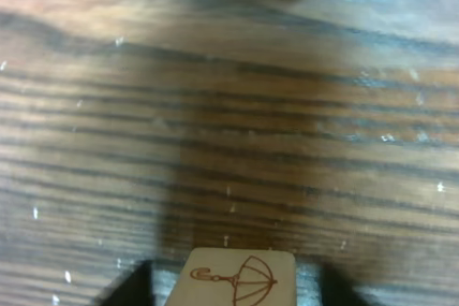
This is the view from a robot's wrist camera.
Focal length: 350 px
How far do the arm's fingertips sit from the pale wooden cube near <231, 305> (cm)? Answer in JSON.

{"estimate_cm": 1.9}

